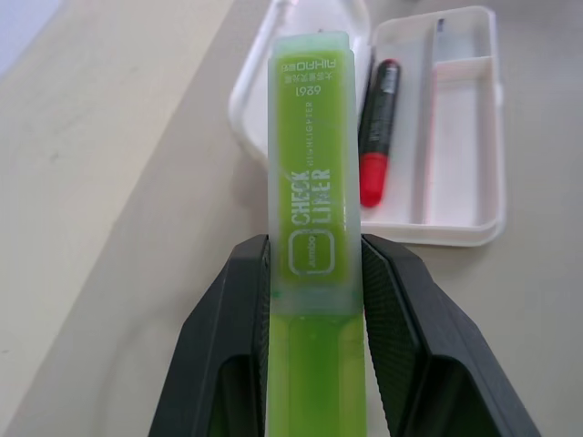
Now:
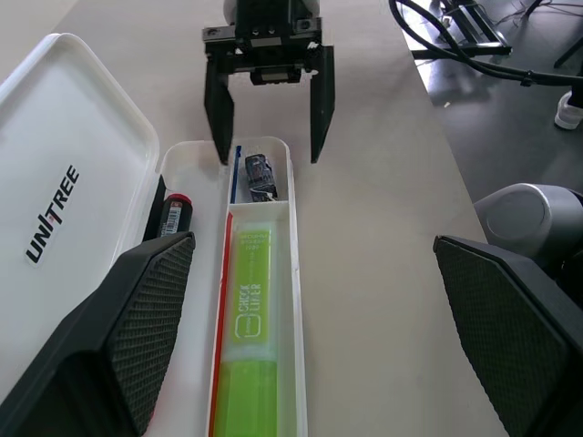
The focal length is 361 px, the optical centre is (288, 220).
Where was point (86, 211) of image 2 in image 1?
hidden
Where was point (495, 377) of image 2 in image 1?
on the gripper
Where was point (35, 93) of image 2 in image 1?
out of view
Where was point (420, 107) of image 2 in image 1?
out of view
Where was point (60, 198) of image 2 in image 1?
hidden
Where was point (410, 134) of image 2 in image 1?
out of view
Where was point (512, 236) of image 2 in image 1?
out of view
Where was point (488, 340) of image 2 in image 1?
on the gripper
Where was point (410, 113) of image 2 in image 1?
out of view
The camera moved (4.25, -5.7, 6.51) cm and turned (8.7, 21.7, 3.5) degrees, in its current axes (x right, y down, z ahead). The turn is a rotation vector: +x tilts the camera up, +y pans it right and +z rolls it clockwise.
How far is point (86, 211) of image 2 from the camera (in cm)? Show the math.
In image 1: hidden, so can't triangulate
Estimated depth ≈ 17.8 cm
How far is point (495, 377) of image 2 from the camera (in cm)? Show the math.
In image 1: it moves with the camera, so can't triangulate
Estimated depth ≈ 7.2 cm
